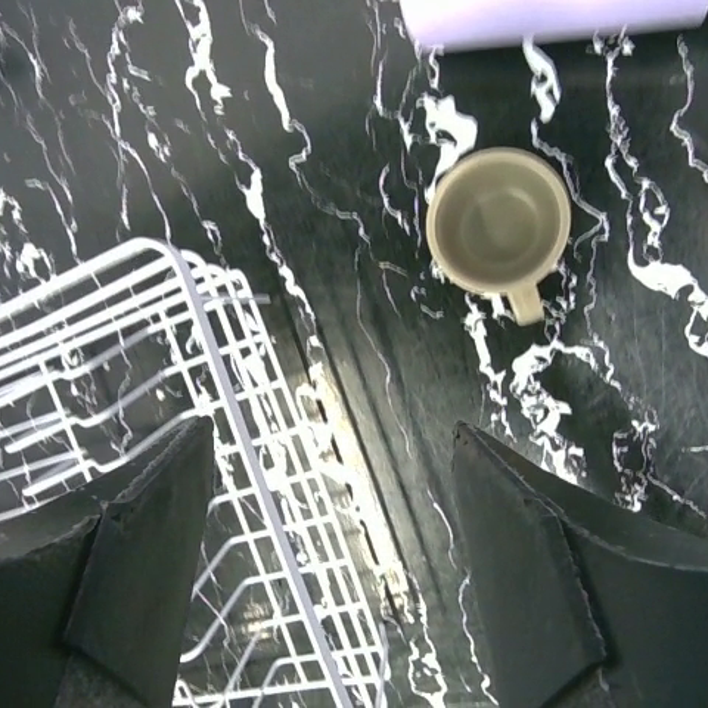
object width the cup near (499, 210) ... 6.6 centimetres.
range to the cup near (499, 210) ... 31.5 centimetres.
